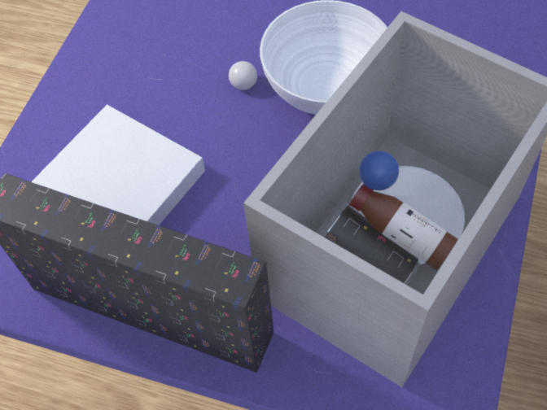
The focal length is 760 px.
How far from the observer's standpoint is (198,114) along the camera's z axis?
1065mm

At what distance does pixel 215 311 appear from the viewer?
749 mm

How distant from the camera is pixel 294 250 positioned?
74.3 centimetres

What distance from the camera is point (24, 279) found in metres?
0.944

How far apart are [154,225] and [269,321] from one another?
0.178 meters

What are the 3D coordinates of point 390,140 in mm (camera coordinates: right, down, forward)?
(157, -87, 1025)

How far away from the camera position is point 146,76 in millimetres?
1103

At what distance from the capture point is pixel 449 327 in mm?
889

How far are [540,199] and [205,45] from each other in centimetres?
101.7

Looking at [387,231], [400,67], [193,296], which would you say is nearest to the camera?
[193,296]

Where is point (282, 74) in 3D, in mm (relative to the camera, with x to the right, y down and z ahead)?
(13, -183, 1071)

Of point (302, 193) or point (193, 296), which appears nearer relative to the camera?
point (193, 296)

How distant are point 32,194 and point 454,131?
0.498 metres

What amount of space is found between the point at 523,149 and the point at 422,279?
0.764ft

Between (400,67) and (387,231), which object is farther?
(400,67)

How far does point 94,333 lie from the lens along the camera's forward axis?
2.965ft

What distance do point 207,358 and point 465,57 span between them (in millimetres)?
446

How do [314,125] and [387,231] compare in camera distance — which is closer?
[314,125]

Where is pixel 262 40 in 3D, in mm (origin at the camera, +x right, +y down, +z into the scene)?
(-15, -222, 1027)

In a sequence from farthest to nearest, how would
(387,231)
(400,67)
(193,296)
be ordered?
(400,67)
(387,231)
(193,296)

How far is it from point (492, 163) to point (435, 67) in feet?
0.499

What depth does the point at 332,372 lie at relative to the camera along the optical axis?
86.7cm

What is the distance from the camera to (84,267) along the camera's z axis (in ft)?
2.591
